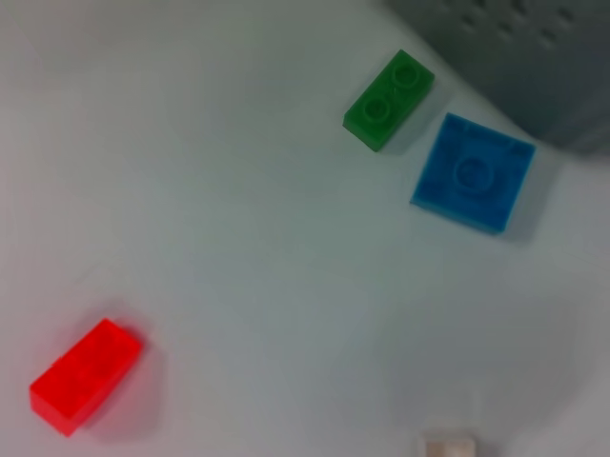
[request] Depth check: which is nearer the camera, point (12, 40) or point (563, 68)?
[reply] point (563, 68)
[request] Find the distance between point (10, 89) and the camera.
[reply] approx. 21.0 centimetres
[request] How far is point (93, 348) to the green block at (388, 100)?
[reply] approx. 12.8 centimetres
